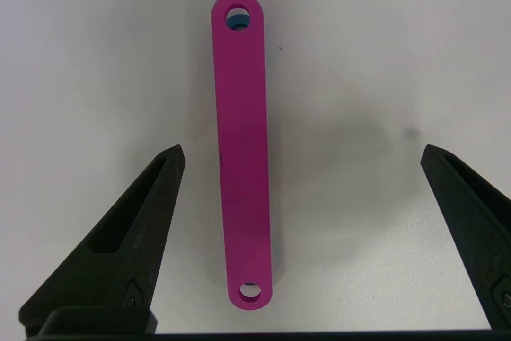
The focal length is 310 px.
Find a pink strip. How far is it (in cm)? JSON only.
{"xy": [242, 156], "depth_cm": 11.9}
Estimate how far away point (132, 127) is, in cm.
13.5
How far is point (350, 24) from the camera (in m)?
0.128
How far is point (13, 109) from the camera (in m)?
0.133
